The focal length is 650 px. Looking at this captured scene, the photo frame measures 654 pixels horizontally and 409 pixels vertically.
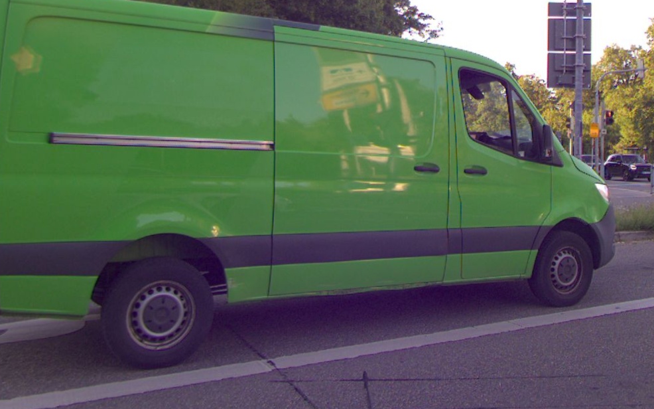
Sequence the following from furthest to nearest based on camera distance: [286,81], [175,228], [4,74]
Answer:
[286,81] → [175,228] → [4,74]

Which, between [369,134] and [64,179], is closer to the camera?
[64,179]

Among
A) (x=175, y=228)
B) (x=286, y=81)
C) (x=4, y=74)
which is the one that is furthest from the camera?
(x=286, y=81)

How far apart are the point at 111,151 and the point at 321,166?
1433mm

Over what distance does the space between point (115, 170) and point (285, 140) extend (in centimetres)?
115

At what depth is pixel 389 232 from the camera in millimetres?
5170

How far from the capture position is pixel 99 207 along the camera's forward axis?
4.29 meters

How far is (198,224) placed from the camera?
456 centimetres

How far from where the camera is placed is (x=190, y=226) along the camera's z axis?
4.50 m

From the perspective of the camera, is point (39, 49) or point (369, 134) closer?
point (39, 49)

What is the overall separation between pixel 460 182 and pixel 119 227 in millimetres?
2666

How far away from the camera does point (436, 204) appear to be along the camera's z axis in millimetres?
5368

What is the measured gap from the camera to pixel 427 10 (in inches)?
2561

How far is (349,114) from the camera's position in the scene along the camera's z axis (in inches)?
197

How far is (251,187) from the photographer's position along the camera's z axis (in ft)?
15.4

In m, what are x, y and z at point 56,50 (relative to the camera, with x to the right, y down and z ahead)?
(-1.65, -0.92, 4.20)

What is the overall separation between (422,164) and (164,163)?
2.00 m

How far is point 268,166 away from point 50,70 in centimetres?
149

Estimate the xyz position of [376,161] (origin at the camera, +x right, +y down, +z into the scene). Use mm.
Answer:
(392, -323, 5094)

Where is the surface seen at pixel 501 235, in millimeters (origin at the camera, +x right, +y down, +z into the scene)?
(1517, 260, 5576)

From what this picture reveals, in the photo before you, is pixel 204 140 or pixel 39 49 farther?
pixel 204 140

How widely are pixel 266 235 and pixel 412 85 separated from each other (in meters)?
1.66

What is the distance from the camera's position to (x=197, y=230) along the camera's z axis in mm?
4546
